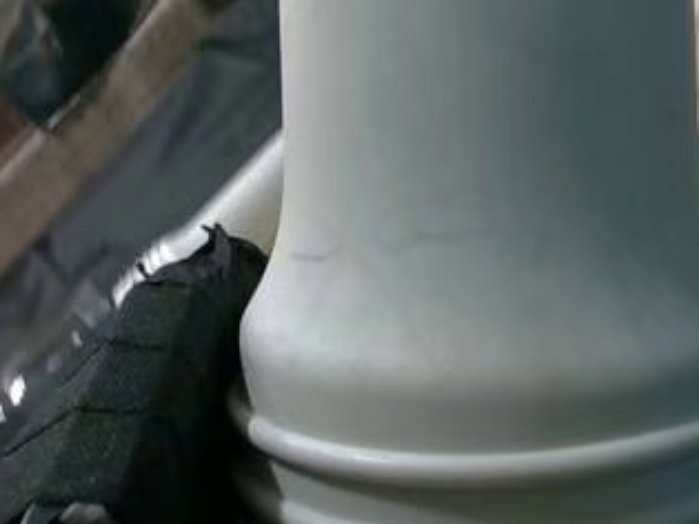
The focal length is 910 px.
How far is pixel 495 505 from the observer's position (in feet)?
0.209

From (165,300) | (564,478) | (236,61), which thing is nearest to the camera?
(564,478)

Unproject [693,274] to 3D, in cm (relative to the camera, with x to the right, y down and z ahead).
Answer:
(2.6, 0.1, 6.8)

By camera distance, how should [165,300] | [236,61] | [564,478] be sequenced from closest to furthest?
[564,478], [165,300], [236,61]

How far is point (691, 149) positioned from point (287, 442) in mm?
39

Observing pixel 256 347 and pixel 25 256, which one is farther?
pixel 25 256

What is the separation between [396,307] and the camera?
6.7 centimetres

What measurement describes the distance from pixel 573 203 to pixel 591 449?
1.7 cm

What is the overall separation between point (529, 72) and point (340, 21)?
0.050 ft

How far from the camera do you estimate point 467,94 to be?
0.065m

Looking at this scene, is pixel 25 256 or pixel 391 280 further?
pixel 25 256

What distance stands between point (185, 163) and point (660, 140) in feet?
2.071

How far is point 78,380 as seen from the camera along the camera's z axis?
0.074m

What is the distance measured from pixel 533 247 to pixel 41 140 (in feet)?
3.533

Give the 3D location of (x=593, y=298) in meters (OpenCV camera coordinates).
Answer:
(0.018, 0.003, 0.064)

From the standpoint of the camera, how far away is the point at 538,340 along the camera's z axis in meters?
0.064

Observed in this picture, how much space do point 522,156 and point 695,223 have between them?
0.053 feet

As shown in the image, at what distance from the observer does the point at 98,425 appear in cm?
6.9

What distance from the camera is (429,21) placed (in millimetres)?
64

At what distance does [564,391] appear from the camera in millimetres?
63

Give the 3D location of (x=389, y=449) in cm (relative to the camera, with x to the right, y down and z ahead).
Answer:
(0.3, 1.3, 6.6)

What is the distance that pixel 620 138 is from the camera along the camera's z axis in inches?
2.57

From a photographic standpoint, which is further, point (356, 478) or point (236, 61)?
point (236, 61)
